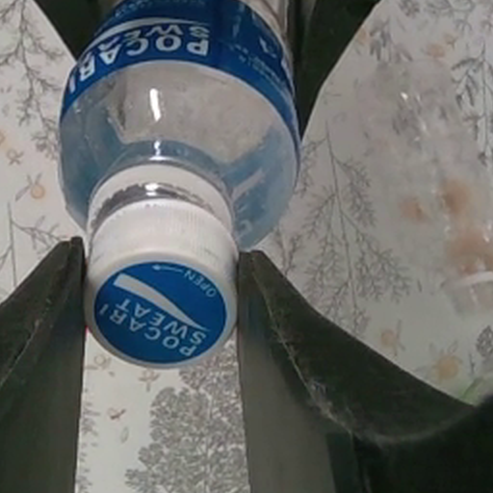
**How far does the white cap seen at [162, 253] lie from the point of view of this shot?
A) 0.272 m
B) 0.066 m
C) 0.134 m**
C

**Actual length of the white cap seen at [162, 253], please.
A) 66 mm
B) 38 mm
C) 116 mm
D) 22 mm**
B

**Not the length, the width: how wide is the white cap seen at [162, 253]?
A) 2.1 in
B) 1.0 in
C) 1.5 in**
B

